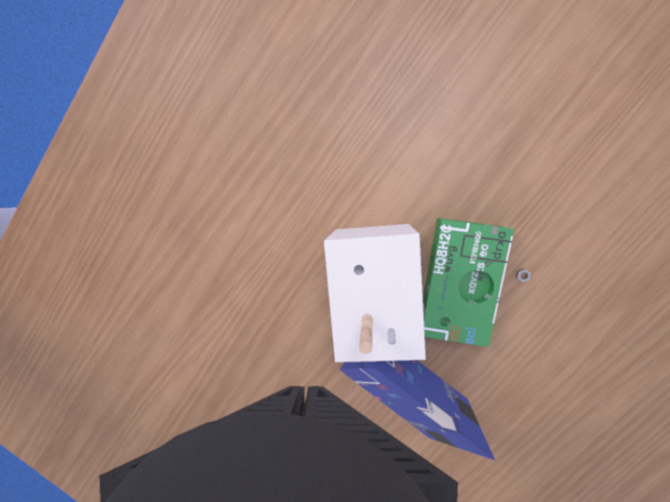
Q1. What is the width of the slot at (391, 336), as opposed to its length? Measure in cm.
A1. 0.5

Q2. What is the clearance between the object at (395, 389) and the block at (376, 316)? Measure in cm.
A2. 0.5

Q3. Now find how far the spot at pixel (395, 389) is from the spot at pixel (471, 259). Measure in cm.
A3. 11.5

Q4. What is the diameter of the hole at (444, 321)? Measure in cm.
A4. 0.8

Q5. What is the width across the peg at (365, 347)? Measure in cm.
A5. 0.8

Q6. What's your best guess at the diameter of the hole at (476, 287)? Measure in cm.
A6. 2.8

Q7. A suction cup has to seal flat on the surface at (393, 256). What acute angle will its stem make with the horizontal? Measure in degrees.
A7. 90

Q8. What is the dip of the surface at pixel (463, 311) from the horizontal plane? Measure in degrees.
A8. 0

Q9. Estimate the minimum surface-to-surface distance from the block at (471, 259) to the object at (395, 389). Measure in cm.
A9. 2.5

